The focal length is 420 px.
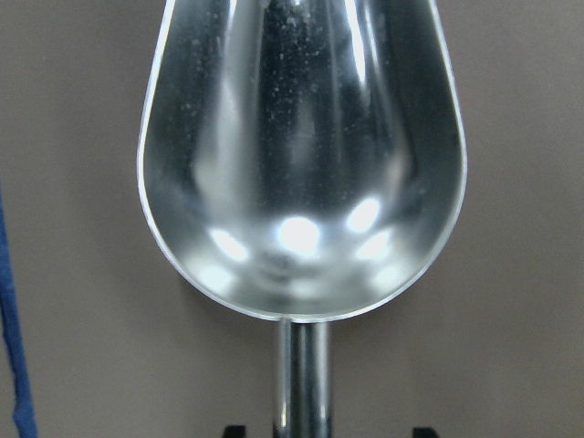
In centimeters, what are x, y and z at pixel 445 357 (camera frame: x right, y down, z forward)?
(6.4, 5.8, 17.6)

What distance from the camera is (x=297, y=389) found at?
0.139m

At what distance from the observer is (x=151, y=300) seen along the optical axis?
17.5 cm

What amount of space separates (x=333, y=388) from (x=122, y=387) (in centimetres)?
8.9

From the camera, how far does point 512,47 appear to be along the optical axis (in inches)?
6.51

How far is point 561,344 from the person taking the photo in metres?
0.176

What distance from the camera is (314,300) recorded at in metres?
0.142

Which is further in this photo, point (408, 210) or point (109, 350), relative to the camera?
point (109, 350)

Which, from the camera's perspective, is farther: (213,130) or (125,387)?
(125,387)

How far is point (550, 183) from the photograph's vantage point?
6.70 inches

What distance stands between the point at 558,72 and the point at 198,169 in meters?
0.146

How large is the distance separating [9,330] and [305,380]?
0.422ft

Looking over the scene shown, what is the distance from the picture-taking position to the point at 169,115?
15.0cm

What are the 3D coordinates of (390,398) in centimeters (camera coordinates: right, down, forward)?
(4.1, 7.6, 17.8)

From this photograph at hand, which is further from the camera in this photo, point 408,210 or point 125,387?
point 125,387

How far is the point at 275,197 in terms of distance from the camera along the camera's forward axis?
160mm

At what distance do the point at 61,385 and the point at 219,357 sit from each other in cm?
6.9

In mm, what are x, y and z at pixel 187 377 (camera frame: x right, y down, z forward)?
(-44, 67, 178)

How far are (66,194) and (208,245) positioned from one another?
6.9cm

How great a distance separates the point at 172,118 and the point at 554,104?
14.8 cm

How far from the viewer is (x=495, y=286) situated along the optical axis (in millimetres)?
174
